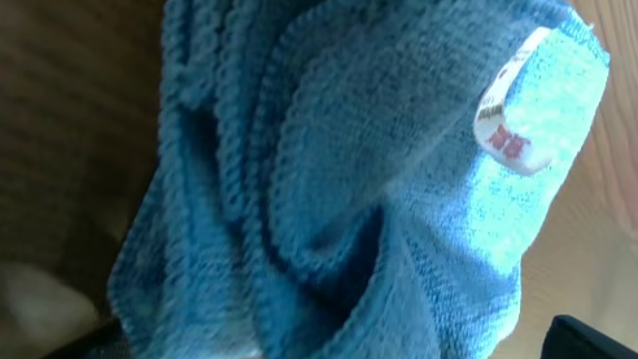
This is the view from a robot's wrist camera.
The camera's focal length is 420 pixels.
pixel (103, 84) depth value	3.3 inches.
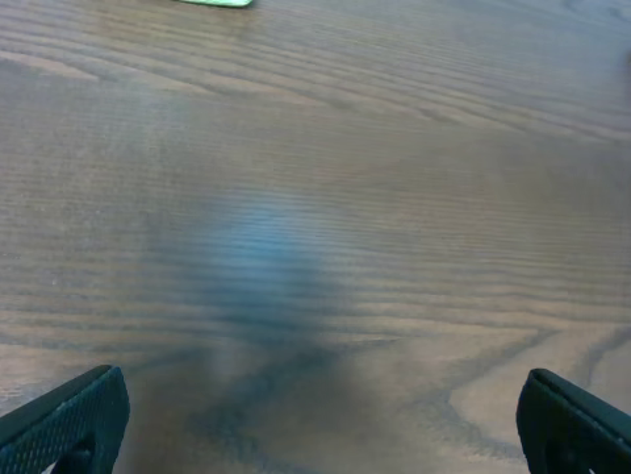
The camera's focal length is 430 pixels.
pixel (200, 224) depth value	9.5 inches.
